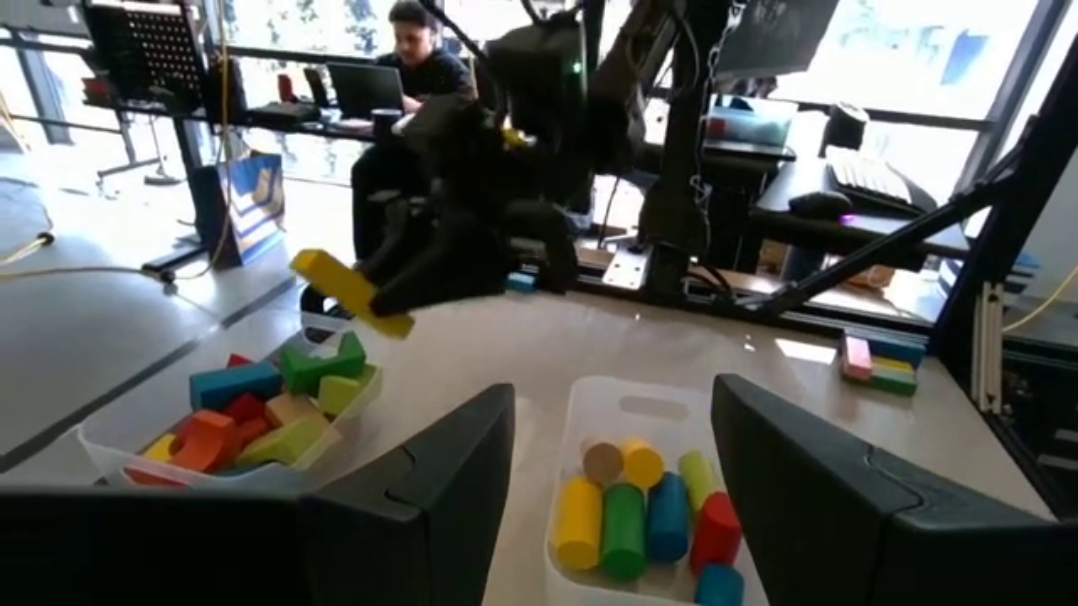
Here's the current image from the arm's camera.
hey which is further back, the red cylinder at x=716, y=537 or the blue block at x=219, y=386 The blue block
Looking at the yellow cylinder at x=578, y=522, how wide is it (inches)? 1.2 inches
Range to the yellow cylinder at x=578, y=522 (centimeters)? 37.3 centimeters
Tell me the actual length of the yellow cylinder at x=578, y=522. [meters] 0.064 meters
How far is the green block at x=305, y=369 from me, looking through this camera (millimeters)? 427 millimeters
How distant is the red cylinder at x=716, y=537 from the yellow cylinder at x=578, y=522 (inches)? 3.6 inches
